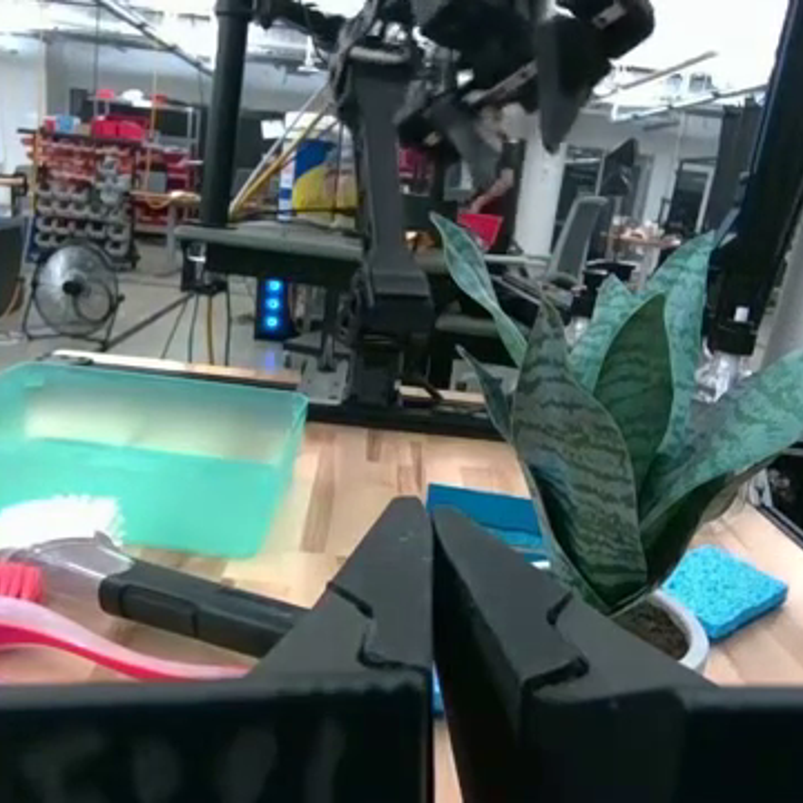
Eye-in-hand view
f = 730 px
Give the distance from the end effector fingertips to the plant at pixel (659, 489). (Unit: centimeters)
Something like 22.0cm.
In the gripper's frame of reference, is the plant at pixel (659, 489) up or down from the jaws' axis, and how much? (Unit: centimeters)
It's 7.9cm down in the gripper's frame.
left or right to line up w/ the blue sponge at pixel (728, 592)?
I'm going with right.
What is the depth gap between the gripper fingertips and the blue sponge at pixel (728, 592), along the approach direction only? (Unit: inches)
About 12.4in, forward only.
